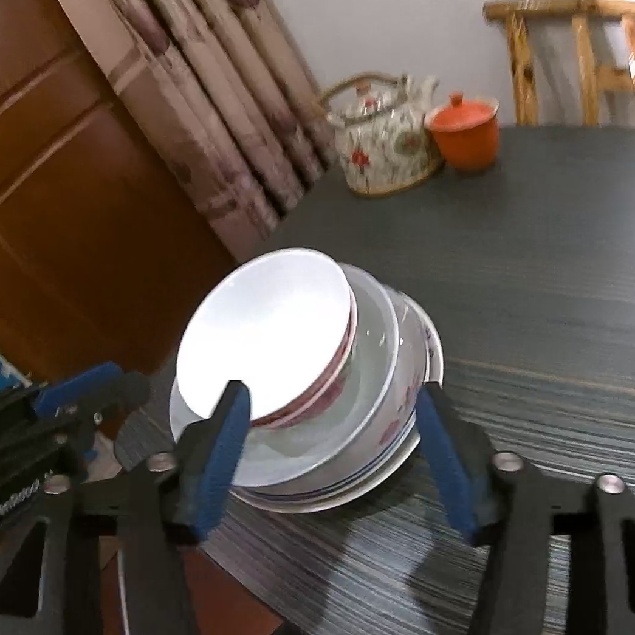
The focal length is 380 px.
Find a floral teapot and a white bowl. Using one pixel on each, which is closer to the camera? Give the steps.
Floral teapot: at (387, 153), depth ≈ 40.8 cm
White bowl: at (270, 329), depth ≈ 22.6 cm
Comparison: 22.6 < 40.8
Closer to the camera: white bowl
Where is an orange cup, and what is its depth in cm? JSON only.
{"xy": [462, 128], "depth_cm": 35.5}
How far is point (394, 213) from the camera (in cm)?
41.1
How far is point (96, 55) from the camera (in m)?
0.601
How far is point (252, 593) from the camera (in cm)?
18.3
